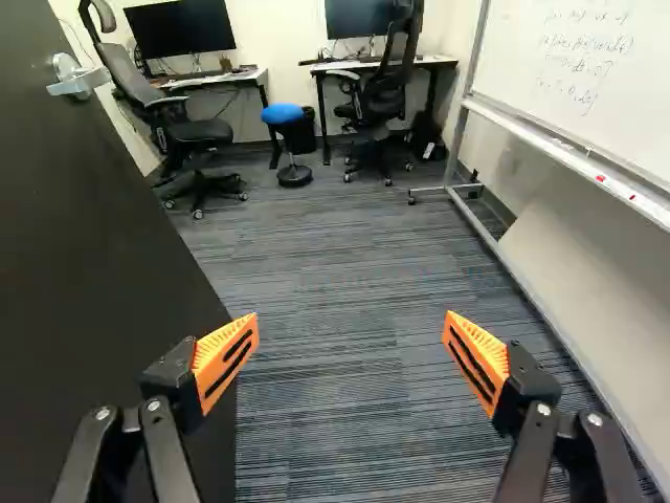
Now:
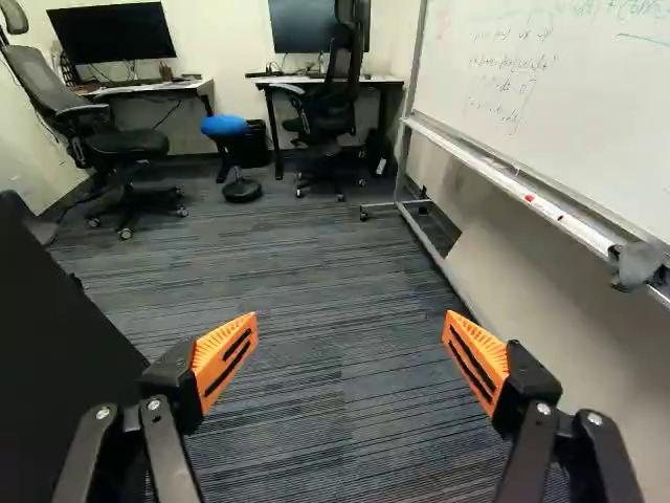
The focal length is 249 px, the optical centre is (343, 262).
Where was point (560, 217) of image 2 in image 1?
[632, 197]
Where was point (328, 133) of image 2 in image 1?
[378, 118]
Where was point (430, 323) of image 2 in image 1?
[479, 303]
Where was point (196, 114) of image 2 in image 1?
[252, 103]
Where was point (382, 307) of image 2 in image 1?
[432, 286]
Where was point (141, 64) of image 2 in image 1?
[205, 57]
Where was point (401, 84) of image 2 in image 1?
[454, 64]
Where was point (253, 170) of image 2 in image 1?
[303, 156]
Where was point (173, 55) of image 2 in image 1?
[233, 46]
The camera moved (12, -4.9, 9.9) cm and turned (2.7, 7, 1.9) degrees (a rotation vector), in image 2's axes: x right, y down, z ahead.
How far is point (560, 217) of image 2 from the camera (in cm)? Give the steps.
Same point in image 1: (632, 197)
Lens distortion: too large to triangulate
Estimated depth ≈ 63.5 cm
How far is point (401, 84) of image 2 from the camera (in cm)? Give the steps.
Same point in image 1: (454, 64)
Lens distortion: small
Corrected for the turn = (454, 64) rotated by (-2.7, -7, -1.9) degrees = (410, 87)
Shift in x = 410 - 401 = 9 px, too small to triangulate
Estimated depth ≈ 215.2 cm
